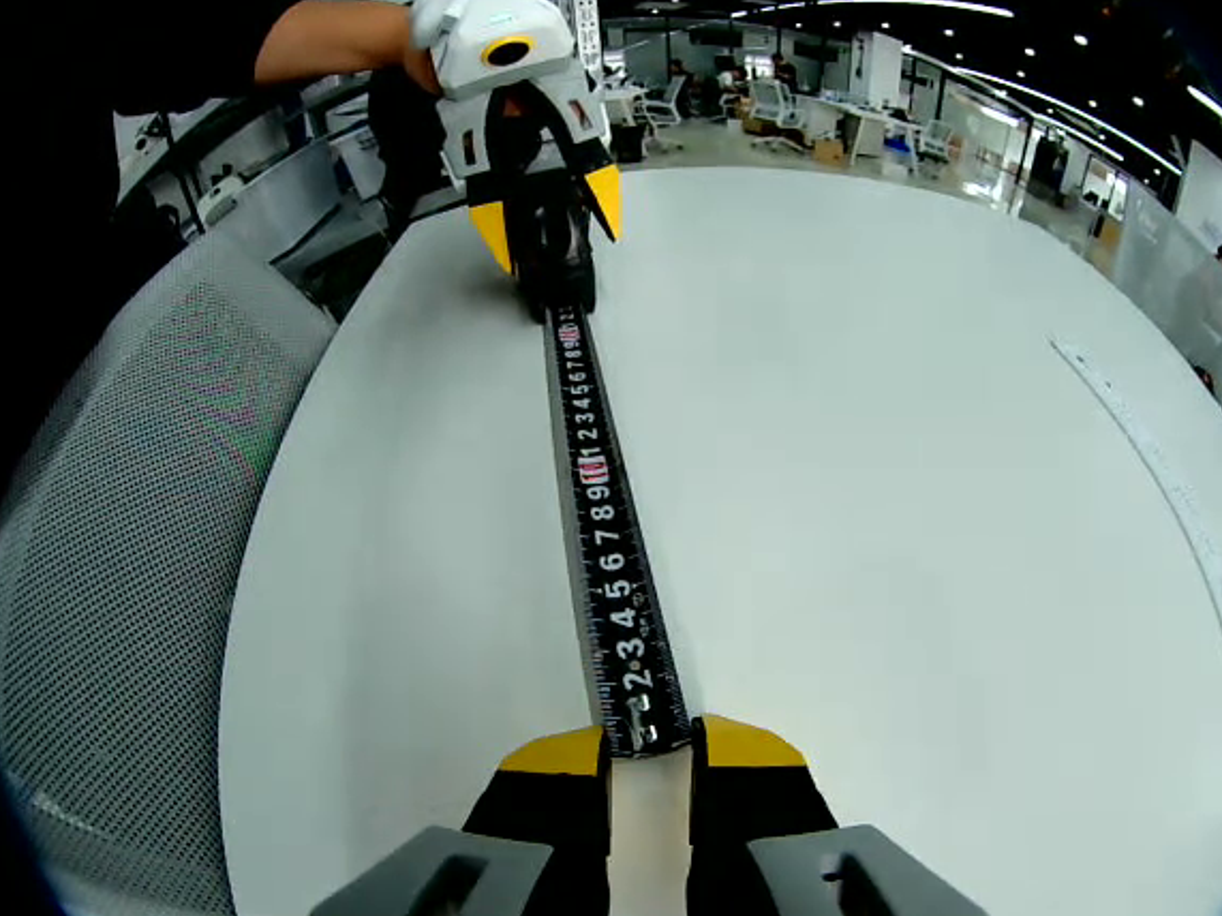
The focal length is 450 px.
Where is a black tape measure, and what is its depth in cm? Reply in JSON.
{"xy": [645, 720], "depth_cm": 10.9}
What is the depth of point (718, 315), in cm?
23.4
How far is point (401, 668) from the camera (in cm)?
13.3
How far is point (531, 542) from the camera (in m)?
0.160
